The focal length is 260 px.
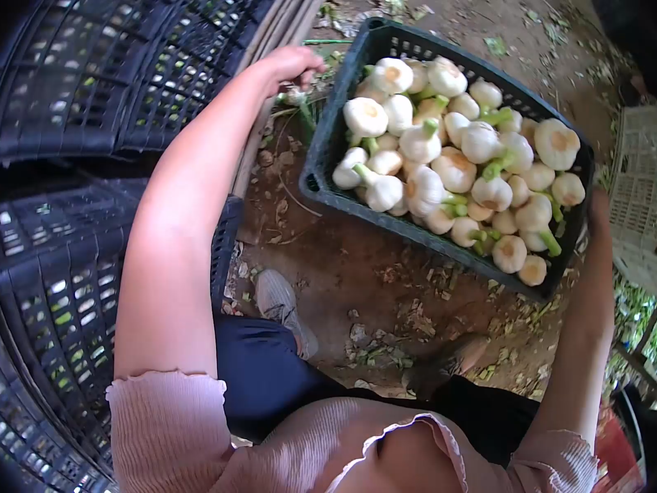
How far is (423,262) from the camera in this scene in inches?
20.94

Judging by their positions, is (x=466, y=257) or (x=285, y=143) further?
(x=285, y=143)

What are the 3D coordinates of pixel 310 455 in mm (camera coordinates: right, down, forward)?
(-15, 163, 149)

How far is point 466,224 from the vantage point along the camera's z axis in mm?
338

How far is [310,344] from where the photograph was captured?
593mm

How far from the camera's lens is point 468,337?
557 mm

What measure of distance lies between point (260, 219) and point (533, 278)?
52.9 centimetres

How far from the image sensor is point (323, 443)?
0.551 feet

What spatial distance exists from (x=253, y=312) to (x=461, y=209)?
567mm

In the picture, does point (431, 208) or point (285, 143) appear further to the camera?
point (285, 143)

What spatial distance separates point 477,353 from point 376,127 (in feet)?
1.881

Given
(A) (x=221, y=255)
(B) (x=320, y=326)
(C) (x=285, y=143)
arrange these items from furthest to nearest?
(B) (x=320, y=326), (C) (x=285, y=143), (A) (x=221, y=255)

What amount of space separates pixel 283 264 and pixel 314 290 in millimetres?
95

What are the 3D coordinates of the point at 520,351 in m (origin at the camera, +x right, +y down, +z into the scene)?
(0.565, 0.304, 0.542)

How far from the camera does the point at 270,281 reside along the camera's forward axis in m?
0.574

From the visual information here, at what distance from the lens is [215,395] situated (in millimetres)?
131

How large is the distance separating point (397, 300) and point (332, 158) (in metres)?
0.363

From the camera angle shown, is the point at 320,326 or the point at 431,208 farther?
the point at 320,326

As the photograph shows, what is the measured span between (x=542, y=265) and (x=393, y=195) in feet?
0.866

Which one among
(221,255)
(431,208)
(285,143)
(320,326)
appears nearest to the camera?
(431,208)

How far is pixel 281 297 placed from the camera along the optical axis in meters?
0.564

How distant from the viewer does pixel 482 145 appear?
263 millimetres

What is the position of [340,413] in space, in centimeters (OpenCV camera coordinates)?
(1.2, 17.3, 22.3)
